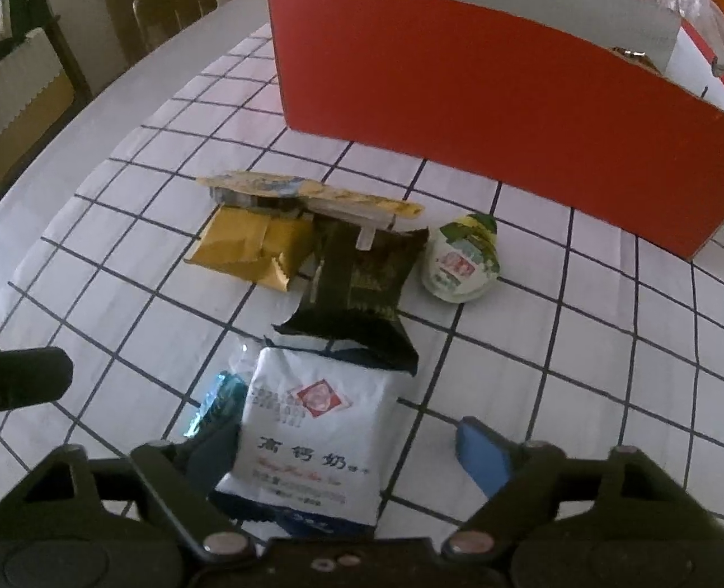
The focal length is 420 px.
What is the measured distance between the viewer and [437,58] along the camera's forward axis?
17.8 centimetres

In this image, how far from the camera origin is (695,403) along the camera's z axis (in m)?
0.16

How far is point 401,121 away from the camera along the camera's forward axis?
0.736ft

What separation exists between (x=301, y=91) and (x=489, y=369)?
0.19m

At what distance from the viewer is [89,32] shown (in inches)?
54.38

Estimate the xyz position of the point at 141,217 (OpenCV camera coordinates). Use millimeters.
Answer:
(-132, -48, 223)

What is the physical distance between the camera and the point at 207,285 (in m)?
0.20

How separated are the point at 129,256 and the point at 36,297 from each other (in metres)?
0.07

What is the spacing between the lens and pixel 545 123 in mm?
185

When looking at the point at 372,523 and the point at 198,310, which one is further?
the point at 198,310

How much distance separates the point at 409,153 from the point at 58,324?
0.23 m

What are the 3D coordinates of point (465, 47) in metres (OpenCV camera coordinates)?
(0.048, -0.116, 0.166)

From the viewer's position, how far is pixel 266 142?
25.4 centimetres

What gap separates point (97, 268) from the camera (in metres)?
0.20

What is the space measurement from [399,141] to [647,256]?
167 millimetres

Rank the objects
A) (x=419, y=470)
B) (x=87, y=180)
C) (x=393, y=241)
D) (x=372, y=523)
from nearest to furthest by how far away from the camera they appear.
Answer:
1. (x=372, y=523)
2. (x=419, y=470)
3. (x=393, y=241)
4. (x=87, y=180)

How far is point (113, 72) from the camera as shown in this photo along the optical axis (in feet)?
5.47

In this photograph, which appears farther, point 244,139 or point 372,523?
point 244,139

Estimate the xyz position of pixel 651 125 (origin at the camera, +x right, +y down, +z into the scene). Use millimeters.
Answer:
(139, -84, 153)

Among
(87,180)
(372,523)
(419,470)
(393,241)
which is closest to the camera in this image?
(372,523)

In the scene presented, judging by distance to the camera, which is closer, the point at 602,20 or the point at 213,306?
the point at 213,306

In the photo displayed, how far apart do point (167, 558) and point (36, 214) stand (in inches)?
11.69

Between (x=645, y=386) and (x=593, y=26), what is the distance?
0.31 metres
